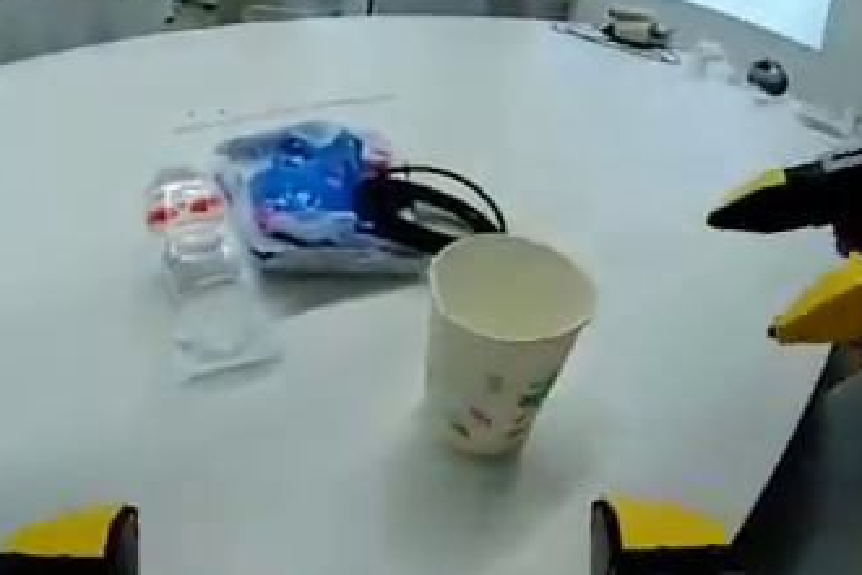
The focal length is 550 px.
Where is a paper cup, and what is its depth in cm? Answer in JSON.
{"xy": [514, 300], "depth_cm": 24.0}
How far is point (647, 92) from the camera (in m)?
0.913
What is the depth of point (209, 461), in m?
0.223
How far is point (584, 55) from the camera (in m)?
1.133
